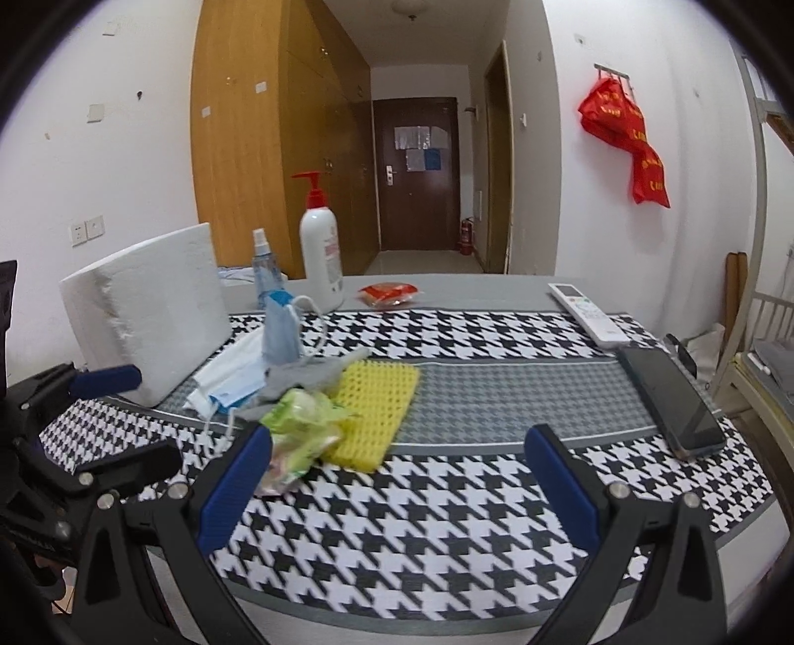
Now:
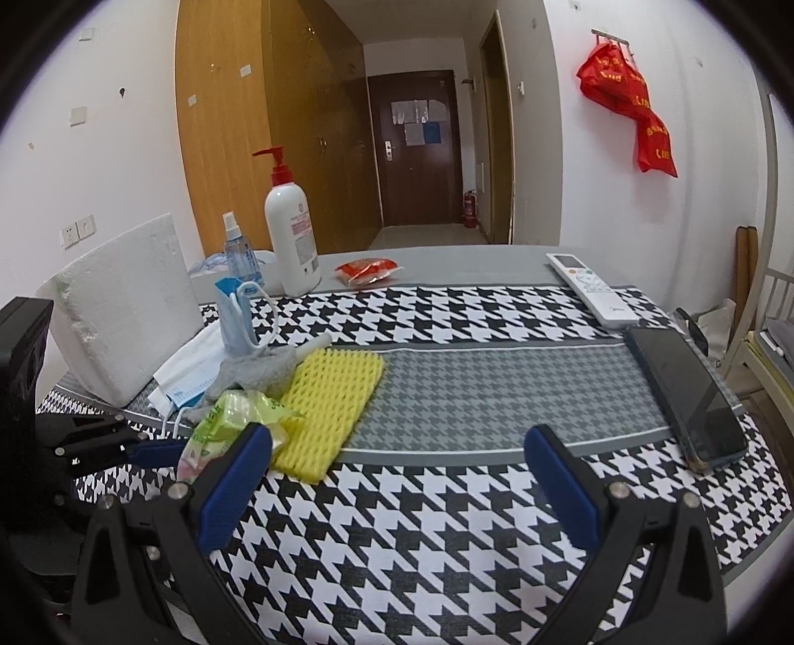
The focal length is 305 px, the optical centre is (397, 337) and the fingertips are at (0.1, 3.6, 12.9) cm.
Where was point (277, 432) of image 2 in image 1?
[333, 429]
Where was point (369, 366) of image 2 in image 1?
[408, 375]
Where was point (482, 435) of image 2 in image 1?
[507, 431]
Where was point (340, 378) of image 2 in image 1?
[384, 385]
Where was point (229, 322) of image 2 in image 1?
[274, 331]
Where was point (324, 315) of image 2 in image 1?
[354, 332]
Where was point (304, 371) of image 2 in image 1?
[348, 378]
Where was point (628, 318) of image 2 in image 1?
[621, 339]
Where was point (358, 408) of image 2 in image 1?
[403, 409]
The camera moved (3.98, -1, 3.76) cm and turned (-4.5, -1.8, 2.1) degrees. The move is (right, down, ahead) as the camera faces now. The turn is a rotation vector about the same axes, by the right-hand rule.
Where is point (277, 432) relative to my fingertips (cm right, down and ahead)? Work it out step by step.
Match in image 1: (333, 429)
Lens distortion: too large to triangulate
Depth by eye ≈ 16.3 cm
Right of the camera ≈ -7.1 cm
Down from the camera ≈ 5.6 cm
Offset = (right, down, depth) - fingertips = (-7.1, 5.6, 16.3) - (0.1, 3.6, 12.9) = (-7.2, 2.0, 3.4) cm
Would the fingertips close on that exact spot? no
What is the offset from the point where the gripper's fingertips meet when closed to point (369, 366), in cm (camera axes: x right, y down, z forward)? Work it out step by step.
Match in image 1: (408, 375)
Lens distortion: small
Corrected for the turn = (408, 375) rotated by (4.5, 1.8, -2.1) degrees = (418, 350)
Parallax in x = 418 - 369 = 49 px
Pixels from centre = 418 - 397 = 21 px
Depth = (focal length × move right - pixels from centre × move ahead) / parallax = (305 × 3.98 - 21 × 3.76) / 49 = (1213.9 - 78.96) / 49 = 1134.94 / 49 = 23.2 cm
Right of the camera = (x - centre x) × depth / focal length = (369 - 397) × 23.2 / 305 = -2.1 cm
Down from the camera = (y - centre y) × depth / focal length = (366 - 337) × 23.2 / 305 = 2.2 cm
Offset = (right, down, depth) - fingertips = (-2.1, 2.2, 23.2) - (0.1, 3.6, 12.9) = (-2.2, -1.4, 10.3) cm
Would the fingertips close on that exact spot? no
